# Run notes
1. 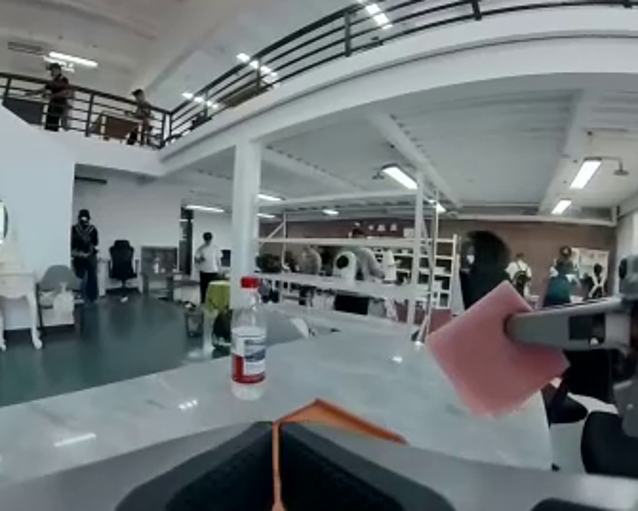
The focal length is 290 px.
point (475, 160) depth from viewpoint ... 4.13 m
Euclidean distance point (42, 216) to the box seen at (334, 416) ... 3.47 m
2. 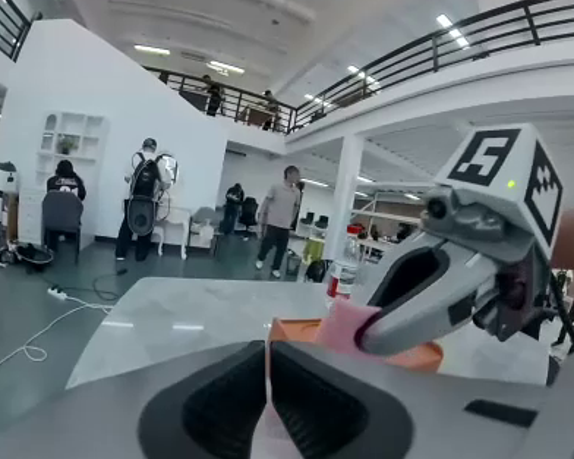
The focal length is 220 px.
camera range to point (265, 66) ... 6.56 m
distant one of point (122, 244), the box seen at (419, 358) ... Point (122, 244)
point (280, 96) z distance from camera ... 6.78 m
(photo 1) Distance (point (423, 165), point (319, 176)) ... 1.79 m
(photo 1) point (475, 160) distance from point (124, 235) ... 6.07 m
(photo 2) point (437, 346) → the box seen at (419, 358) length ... 0.05 m
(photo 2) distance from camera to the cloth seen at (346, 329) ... 0.14 m
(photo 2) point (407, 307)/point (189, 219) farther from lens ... Point (189, 219)
